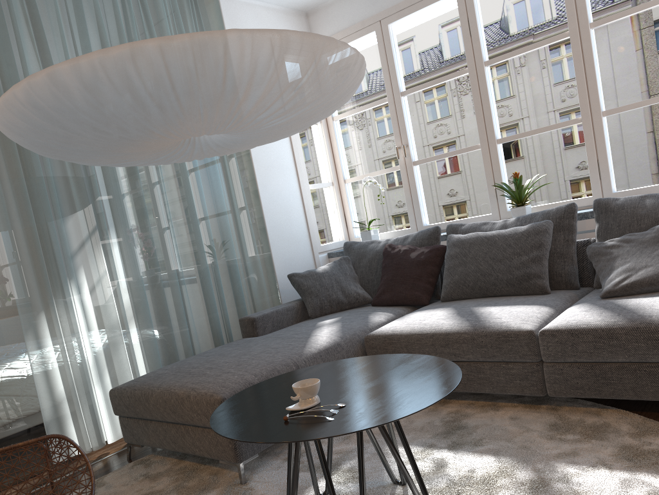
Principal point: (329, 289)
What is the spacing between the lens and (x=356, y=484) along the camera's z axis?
2.23 metres

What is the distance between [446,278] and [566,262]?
2.21 feet

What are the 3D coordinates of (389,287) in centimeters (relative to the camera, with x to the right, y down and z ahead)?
(39, -2, 370)

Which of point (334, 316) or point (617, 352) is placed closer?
point (617, 352)

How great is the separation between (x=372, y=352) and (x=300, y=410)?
4.41 feet

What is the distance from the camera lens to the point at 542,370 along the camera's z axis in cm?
252

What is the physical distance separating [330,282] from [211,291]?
81 cm

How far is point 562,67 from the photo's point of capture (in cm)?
5367

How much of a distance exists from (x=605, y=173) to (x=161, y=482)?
3122 millimetres

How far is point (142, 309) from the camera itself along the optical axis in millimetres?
3411

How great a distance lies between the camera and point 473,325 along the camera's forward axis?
108 inches

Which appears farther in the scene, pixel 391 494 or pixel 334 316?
pixel 334 316

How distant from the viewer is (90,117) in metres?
1.84

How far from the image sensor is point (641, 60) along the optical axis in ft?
162

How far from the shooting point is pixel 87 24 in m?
3.28

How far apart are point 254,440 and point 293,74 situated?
119 centimetres

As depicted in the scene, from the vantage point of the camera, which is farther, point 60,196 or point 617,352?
point 60,196

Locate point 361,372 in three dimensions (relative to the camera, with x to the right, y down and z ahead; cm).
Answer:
(12, 30, 207)

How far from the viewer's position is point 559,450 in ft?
7.11

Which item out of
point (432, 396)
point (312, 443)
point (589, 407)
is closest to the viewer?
point (432, 396)

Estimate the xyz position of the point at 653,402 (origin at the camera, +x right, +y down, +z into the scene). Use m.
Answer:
(1.41, 0.49, 2.47)

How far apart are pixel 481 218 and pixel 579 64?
1158mm

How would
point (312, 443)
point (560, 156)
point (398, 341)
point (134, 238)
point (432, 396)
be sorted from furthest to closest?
point (560, 156) → point (134, 238) → point (398, 341) → point (312, 443) → point (432, 396)
